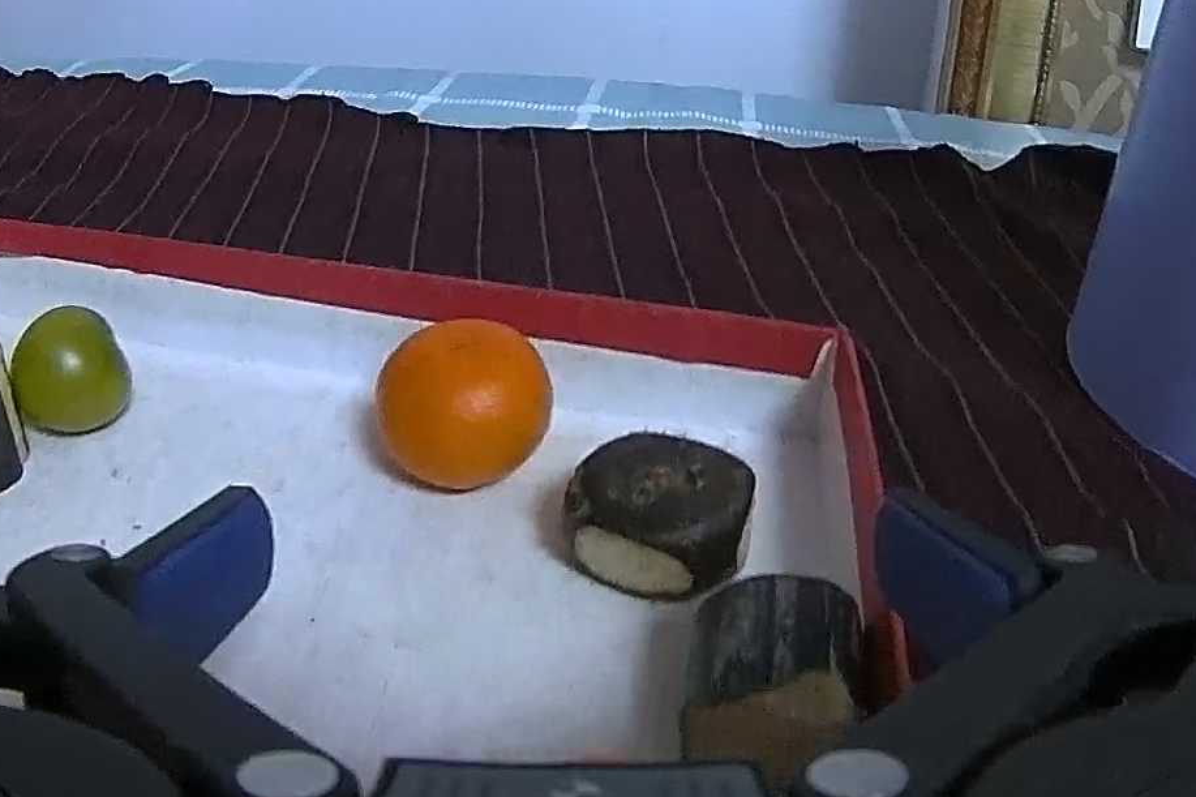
If the green fruit near (x=67, y=359) were slid sideways to the farther side edge of the photo, which edge would it reach, right or left?
Right.
In a mirror-image copy of the picture, is the orange near (x=464, y=395) farther left than the green fruit near (x=67, y=359)?
Yes.
